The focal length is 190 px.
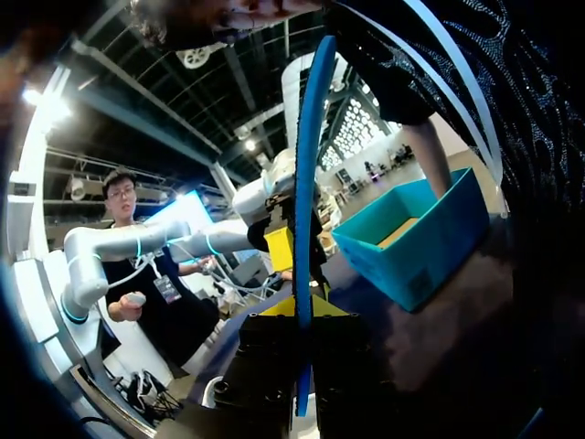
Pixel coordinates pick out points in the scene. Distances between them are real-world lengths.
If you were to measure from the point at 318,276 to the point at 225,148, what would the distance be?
7.234m

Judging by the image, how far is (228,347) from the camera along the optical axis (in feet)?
1.794

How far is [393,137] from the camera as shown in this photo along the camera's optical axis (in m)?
6.136

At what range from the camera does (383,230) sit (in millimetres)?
644

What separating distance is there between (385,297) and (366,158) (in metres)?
7.303

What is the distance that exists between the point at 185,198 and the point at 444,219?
2.074 m

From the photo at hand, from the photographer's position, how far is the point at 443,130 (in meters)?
3.844

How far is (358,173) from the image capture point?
7003mm

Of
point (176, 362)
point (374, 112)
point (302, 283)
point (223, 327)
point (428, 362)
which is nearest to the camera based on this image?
point (302, 283)

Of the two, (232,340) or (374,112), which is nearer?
(232,340)

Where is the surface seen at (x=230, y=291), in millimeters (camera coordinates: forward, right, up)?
(3648, -1561, -1388)

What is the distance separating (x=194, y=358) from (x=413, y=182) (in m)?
1.070

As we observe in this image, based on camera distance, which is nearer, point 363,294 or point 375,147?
point 363,294

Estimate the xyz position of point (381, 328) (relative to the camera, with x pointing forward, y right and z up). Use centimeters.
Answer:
(29.5, 13.9, -18.9)

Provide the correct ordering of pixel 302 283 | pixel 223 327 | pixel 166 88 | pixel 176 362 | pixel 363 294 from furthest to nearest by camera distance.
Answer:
pixel 166 88 > pixel 223 327 > pixel 176 362 > pixel 363 294 > pixel 302 283

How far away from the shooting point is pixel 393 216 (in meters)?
0.643

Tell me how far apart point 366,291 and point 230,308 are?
4183 mm

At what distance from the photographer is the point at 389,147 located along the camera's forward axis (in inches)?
249.22

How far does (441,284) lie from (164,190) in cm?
726.1

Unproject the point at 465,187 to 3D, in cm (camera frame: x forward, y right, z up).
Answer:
(28.1, 32.0, 7.4)

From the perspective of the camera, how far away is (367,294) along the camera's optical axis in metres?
0.425

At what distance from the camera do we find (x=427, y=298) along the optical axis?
0.921 ft

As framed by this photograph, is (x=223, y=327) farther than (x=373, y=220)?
Yes
